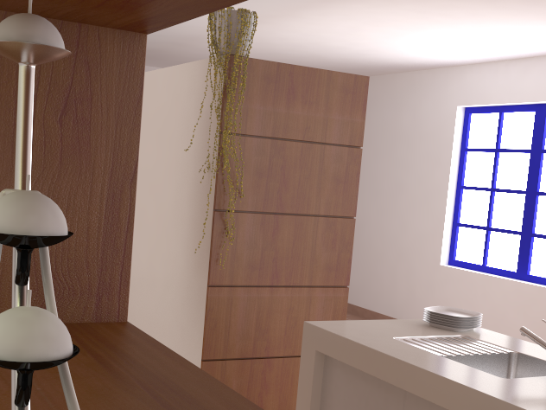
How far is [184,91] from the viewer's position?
441cm

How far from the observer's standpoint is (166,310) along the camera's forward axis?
14.7 ft

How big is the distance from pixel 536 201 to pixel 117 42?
606cm

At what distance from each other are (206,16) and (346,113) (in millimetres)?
1760

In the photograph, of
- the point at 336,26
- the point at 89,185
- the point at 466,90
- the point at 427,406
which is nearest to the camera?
the point at 89,185

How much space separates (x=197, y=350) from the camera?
408cm

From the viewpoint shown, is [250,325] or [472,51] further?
[472,51]

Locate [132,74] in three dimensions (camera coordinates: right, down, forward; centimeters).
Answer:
(-13, -12, 69)

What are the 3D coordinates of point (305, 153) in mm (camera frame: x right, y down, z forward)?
(175, -280, 4225)

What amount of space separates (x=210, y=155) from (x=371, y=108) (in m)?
4.32

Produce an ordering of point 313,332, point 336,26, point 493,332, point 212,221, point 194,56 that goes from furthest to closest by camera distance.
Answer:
1. point 194,56
2. point 336,26
3. point 212,221
4. point 493,332
5. point 313,332

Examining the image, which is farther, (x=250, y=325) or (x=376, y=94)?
(x=376, y=94)

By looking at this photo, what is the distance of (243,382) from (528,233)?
10.5ft

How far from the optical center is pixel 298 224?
13.9ft

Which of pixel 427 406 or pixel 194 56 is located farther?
pixel 194 56

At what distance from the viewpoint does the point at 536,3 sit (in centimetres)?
454

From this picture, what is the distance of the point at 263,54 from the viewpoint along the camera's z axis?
716cm

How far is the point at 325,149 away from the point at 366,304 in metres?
3.97

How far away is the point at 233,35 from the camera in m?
3.91

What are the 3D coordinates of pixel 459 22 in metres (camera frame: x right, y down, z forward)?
(1.22, -1.20, 5.17)

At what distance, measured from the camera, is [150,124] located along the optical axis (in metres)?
4.85

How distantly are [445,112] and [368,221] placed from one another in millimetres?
1461

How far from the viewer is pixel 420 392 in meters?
2.62
